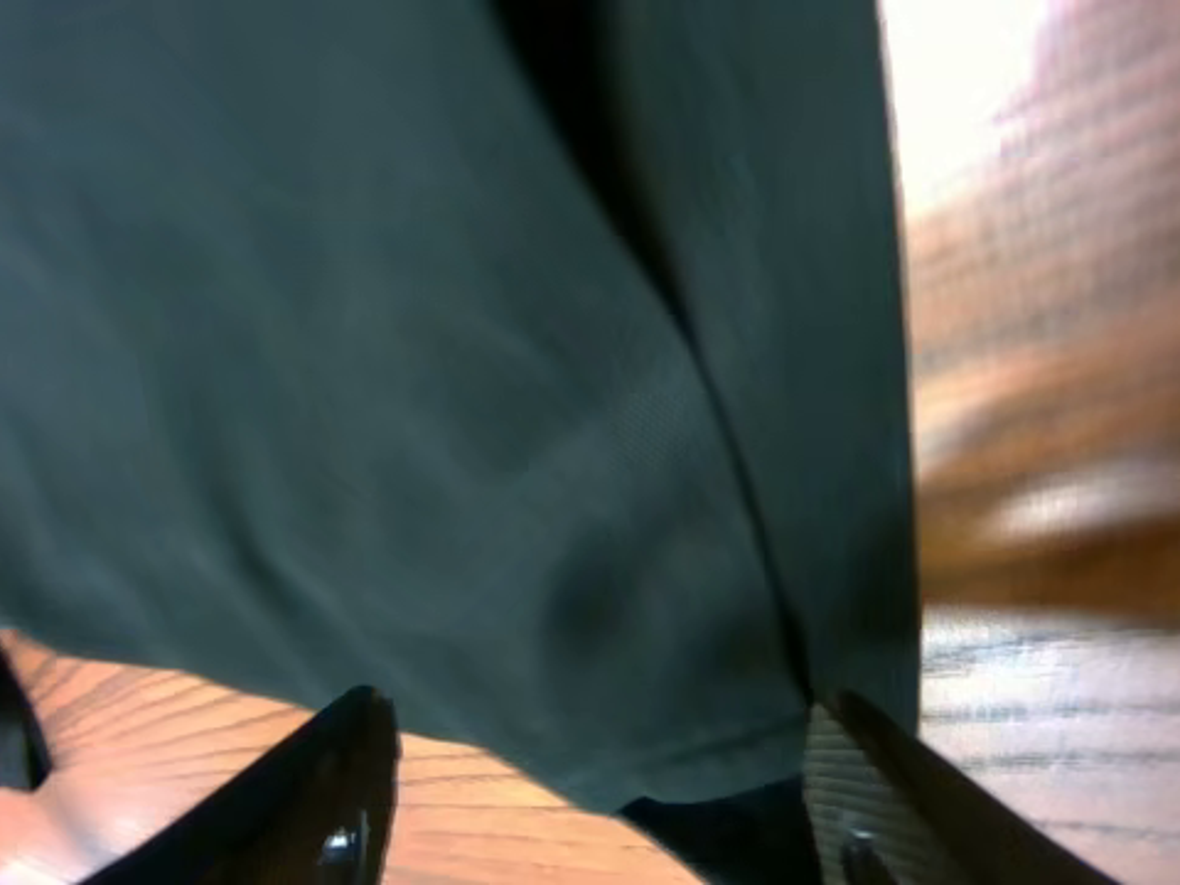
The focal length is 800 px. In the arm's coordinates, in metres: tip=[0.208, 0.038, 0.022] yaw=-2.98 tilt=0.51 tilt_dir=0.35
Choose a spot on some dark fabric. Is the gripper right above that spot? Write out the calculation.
Dark fabric: pixel (347, 389)
Going straight down, the gripper lands at: (702, 582)
Gap right in the picture ≈ -0.066 m
Gap up in the picture ≈ 0.016 m
Picture right, in the arm's axes = (cos(yaw), sin(yaw)) = (cos(-2.98), sin(-2.98)) = (-0.987, -0.161)
Picture up, in the arm's axes = (-sin(yaw), cos(yaw)) = (0.161, -0.987)
Move = gap right * picture right + gap up * picture up = -0.066 * (-0.987, -0.161) + 0.016 * (0.161, -0.987) = (0.068, -0.005) m
Goal = tip + move = (0.208, 0.038) + (0.068, -0.005) = (0.276, 0.033) m
Distance to move = sqrt(0.068^2 + (-0.005)^2) = 0.068 m
Lined up (within 0.02 m)? 0.068 >= 0.02, so no
